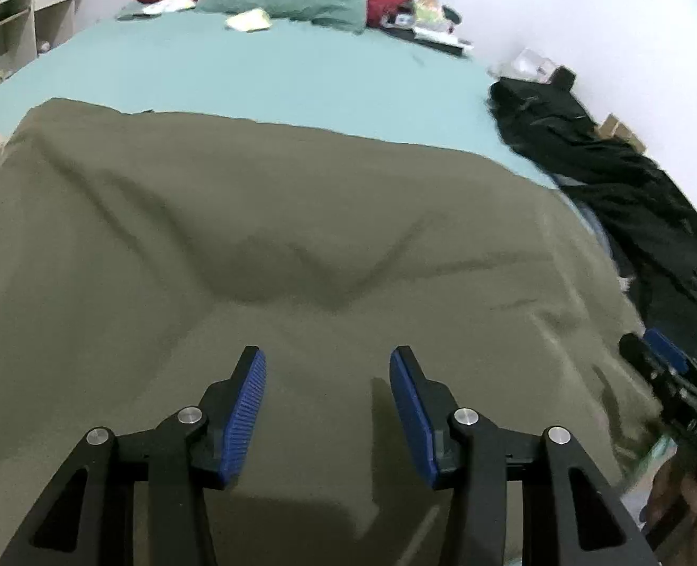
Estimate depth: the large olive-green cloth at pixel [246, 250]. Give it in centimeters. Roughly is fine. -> Approximately 13 cm.
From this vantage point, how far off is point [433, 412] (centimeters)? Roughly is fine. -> Approximately 8 cm.
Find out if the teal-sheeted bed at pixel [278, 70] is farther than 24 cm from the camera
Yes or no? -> Yes.
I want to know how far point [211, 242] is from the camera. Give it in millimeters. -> Approximately 127 mm.
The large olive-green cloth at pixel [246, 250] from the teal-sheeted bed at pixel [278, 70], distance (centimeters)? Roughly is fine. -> Approximately 46 cm.
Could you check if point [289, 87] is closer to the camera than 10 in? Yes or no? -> No.
